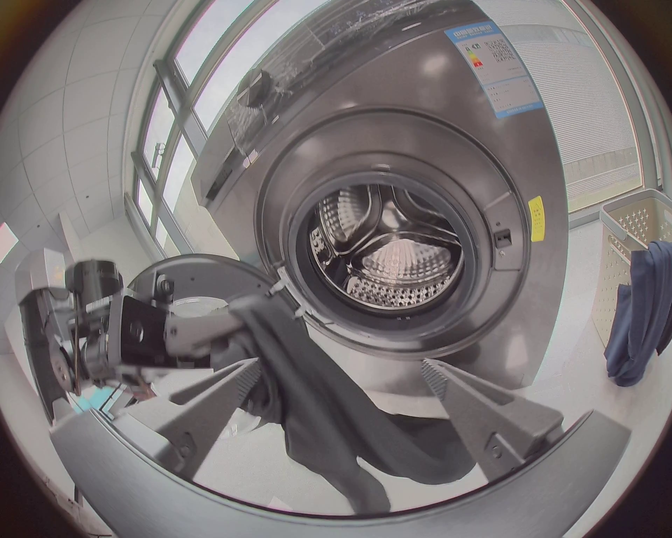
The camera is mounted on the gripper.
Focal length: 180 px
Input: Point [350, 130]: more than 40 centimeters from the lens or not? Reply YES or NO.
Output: NO.
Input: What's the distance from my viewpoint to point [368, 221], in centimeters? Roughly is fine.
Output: Roughly 54 centimeters from the viewpoint.
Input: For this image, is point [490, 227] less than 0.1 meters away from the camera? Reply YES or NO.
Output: NO.
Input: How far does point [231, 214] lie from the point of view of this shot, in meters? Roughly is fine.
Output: Maybe 0.34 meters.
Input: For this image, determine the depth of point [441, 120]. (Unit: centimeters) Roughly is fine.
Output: Approximately 14 centimeters.
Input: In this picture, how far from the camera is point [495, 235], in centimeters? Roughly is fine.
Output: About 18 centimeters from the camera.
